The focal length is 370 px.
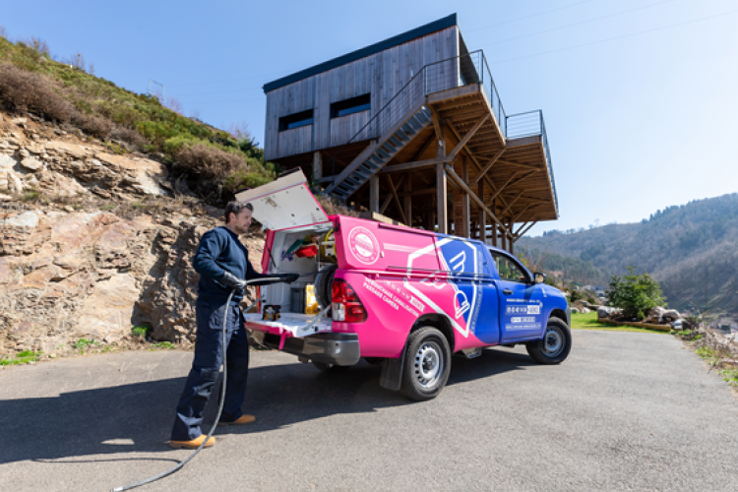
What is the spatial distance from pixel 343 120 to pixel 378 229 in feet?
41.8

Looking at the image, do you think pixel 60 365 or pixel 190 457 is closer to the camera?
pixel 190 457

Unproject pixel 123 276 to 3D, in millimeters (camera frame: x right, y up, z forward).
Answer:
(-4867, -593, 7212)

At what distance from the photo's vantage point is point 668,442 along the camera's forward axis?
3147 mm

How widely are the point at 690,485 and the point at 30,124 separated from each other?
12.3m

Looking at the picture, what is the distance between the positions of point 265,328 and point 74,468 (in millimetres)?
1828

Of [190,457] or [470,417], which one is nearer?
[190,457]

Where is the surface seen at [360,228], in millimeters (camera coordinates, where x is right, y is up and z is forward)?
(-88, 185, 3909)

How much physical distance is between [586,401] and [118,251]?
8234 millimetres

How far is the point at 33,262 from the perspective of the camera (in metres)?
6.25

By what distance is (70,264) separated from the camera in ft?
21.7

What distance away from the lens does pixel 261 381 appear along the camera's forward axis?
16.2 feet

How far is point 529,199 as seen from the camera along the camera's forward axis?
2527cm

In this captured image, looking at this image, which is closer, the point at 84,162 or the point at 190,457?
the point at 190,457

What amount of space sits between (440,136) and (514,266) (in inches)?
308

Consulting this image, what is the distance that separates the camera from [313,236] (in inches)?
187

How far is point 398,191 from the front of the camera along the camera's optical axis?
18.4 m

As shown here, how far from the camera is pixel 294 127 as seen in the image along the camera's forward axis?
17595 mm

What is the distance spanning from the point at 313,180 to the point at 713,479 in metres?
13.8

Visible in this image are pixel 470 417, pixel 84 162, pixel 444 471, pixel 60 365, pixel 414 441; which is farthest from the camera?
pixel 84 162

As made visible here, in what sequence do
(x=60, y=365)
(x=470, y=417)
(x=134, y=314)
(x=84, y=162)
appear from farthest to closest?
(x=84, y=162) > (x=134, y=314) > (x=60, y=365) > (x=470, y=417)

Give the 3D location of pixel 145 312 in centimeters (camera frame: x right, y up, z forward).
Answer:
(-449, -133, 728)

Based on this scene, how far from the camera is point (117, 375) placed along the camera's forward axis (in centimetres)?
509
